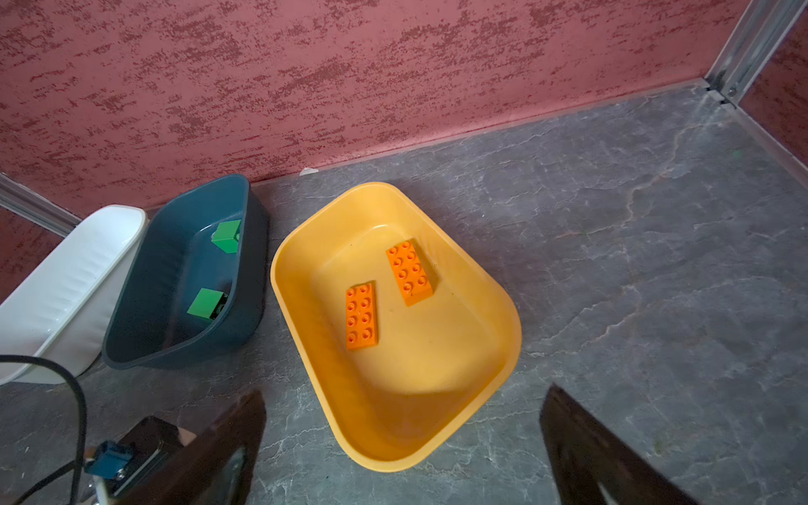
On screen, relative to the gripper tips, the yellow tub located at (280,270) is higher.
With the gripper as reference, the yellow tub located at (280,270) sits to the left.
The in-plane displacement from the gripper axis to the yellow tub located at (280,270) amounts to 12.5 cm to the left and 7.4 cm down.
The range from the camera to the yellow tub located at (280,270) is 30.8 cm.
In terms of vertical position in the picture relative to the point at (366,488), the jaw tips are further up.
